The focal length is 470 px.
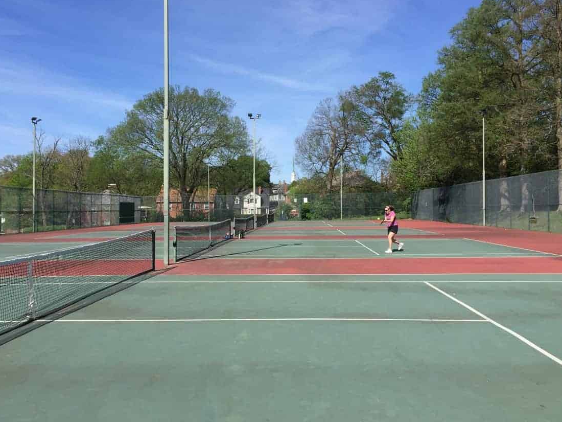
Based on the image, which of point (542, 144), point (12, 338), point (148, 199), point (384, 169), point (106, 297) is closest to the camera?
point (12, 338)

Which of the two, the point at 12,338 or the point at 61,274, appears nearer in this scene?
the point at 12,338

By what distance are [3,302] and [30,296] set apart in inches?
47.3

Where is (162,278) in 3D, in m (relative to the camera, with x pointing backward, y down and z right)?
(-11.12, 1.58, -2.82)

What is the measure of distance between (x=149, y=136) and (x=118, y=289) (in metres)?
44.2

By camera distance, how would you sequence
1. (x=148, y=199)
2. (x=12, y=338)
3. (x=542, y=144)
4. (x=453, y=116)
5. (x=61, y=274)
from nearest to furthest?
(x=12, y=338)
(x=61, y=274)
(x=542, y=144)
(x=453, y=116)
(x=148, y=199)

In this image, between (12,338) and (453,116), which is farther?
(453,116)

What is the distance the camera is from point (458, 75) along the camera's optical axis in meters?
37.3

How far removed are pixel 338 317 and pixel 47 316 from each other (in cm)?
440

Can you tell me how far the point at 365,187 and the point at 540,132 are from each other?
32525 millimetres

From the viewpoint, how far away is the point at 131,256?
14957 mm

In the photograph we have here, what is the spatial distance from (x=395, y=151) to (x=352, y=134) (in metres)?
6.66

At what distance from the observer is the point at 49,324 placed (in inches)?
259

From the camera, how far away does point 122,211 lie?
48219 millimetres

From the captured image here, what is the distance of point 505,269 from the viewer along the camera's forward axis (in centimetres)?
1213

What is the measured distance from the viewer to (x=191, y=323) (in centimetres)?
663

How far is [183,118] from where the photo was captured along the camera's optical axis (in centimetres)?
5113

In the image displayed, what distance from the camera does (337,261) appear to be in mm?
14537

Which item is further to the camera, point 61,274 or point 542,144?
point 542,144

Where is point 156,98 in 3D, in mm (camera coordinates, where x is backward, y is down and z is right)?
(-51101, -12341, -13661)

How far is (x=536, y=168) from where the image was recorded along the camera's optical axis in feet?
135

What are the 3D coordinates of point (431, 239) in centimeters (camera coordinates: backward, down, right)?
(-2412, 143, 768)

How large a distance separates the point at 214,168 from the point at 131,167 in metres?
9.53
